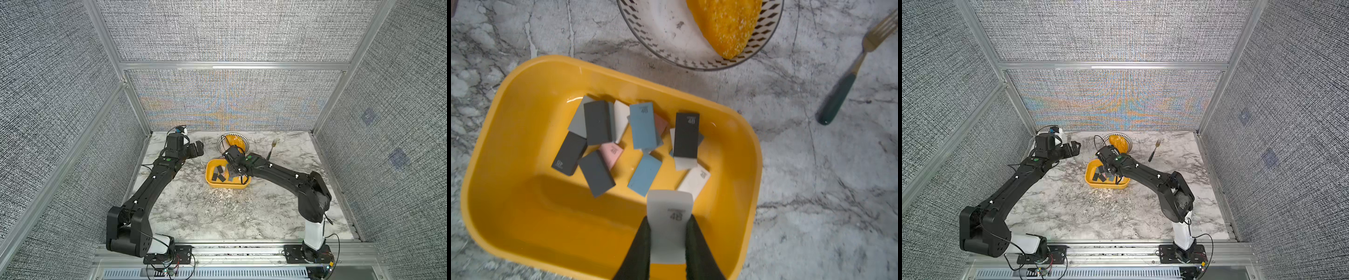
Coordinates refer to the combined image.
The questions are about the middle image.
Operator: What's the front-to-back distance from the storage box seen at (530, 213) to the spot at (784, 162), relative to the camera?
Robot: 5.2 centimeters.
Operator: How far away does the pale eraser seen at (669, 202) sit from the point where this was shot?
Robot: 8.3 centimeters.
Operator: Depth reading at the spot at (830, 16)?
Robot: 24.2 centimeters.
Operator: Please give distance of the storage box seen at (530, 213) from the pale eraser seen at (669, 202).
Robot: 17.2 centimeters.
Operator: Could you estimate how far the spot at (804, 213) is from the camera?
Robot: 21.2 centimeters.
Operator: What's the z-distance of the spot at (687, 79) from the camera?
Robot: 21.9 centimeters.
